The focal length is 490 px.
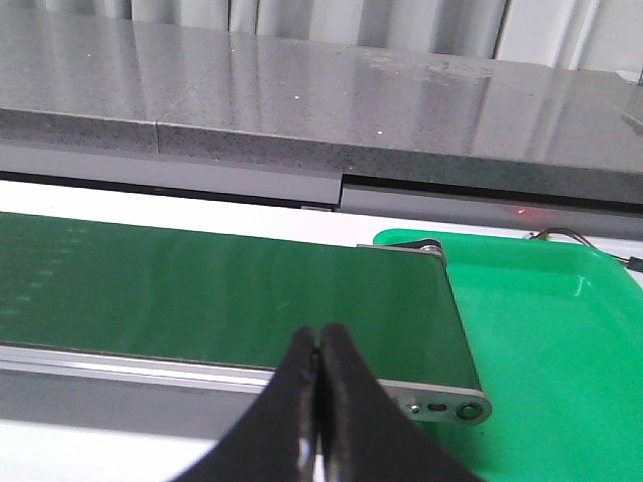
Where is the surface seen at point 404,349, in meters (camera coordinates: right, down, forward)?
(0.058, 0.081, 0.333)

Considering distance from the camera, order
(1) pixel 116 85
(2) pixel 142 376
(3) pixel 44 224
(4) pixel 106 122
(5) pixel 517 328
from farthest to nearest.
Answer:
(1) pixel 116 85 → (4) pixel 106 122 → (5) pixel 517 328 → (3) pixel 44 224 → (2) pixel 142 376

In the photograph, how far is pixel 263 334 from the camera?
0.335m

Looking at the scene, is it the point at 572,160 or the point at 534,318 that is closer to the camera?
the point at 534,318

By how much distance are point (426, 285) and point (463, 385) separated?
0.336ft

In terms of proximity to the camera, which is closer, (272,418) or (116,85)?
(272,418)

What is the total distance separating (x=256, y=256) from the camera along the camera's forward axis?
412 millimetres

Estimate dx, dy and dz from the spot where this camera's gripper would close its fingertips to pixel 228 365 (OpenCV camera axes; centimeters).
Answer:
(-5.9, 5.3, 19.4)

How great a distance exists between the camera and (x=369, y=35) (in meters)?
1.119

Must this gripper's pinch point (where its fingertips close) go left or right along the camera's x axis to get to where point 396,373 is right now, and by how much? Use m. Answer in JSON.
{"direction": "right", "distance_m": 0.047}

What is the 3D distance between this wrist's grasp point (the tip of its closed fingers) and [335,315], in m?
0.243

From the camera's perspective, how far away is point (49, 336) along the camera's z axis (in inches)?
12.41

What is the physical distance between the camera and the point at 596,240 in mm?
624

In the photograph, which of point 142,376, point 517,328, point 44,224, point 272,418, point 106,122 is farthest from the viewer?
point 106,122

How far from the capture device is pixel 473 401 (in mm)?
304

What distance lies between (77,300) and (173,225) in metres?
0.232

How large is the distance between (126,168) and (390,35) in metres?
0.738

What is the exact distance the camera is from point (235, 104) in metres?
0.667

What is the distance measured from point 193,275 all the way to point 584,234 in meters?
0.505

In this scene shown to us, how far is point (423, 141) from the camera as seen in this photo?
615 mm

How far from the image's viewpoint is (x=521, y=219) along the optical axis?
0.634m

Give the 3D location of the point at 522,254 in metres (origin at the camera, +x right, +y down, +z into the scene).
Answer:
(0.222, 0.027, 0.540)

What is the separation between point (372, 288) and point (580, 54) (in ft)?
3.297

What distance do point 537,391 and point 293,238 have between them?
11.47 inches

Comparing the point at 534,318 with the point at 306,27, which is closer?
the point at 534,318

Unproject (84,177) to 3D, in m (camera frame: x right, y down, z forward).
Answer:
(-0.294, -0.066, 0.627)

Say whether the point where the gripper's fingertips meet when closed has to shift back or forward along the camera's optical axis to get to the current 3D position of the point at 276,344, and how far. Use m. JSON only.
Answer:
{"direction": "forward", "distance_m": 0.211}
